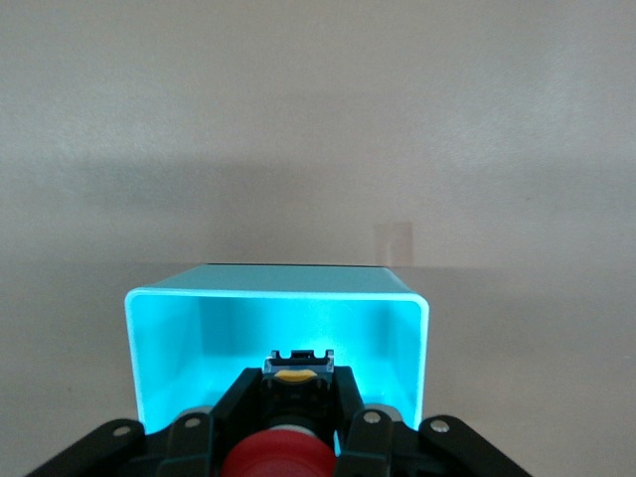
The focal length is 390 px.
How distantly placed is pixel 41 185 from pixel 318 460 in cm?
25.0

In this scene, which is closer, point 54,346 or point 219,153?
point 219,153

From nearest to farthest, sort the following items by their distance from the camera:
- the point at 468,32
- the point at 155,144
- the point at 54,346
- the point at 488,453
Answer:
1. the point at 488,453
2. the point at 468,32
3. the point at 155,144
4. the point at 54,346

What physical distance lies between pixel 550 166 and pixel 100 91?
28.0 cm

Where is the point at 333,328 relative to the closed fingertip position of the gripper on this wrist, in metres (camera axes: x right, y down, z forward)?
(0.019, -0.004, 0.098)

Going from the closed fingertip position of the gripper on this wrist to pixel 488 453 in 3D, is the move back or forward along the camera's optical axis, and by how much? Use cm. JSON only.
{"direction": "back", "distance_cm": 6.7}

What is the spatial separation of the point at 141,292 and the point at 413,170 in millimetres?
169

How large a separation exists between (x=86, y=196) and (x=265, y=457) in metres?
0.217

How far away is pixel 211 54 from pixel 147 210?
10.5cm

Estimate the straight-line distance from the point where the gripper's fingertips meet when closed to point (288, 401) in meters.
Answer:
0.021

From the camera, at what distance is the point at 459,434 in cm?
10.6

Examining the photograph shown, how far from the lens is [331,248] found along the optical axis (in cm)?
25.1

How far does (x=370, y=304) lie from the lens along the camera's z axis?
25.6 cm

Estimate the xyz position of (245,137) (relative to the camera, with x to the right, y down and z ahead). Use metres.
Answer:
(-0.046, -0.065, 0.238)

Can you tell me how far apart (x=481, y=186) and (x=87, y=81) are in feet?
0.824

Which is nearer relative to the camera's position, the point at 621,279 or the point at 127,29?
the point at 127,29

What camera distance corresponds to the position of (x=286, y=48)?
8.88 inches

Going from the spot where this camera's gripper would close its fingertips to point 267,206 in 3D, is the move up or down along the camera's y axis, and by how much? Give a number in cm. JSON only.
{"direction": "up", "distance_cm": 8.6}

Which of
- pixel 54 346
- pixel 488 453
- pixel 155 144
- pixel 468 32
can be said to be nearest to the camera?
pixel 488 453

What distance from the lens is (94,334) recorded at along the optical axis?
0.272 metres

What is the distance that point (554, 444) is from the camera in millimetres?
276

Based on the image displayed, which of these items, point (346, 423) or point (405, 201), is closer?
point (346, 423)

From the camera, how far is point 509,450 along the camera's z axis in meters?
0.278

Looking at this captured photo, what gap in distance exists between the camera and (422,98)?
0.228 meters

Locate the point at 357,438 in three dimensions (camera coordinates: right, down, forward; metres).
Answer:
(0.010, 0.053, 0.103)

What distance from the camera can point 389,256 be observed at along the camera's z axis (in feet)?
0.822

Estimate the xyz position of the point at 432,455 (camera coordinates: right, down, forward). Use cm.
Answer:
(2.9, 5.6, 10.0)
